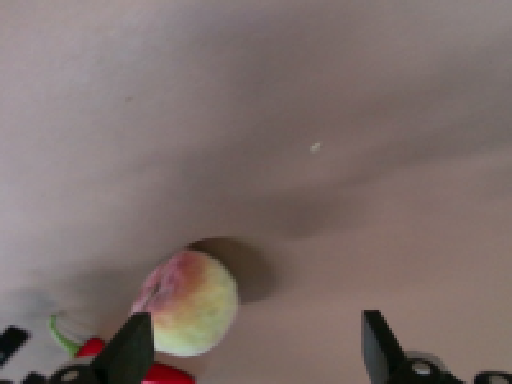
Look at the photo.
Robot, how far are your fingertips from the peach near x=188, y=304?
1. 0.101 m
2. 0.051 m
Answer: 1
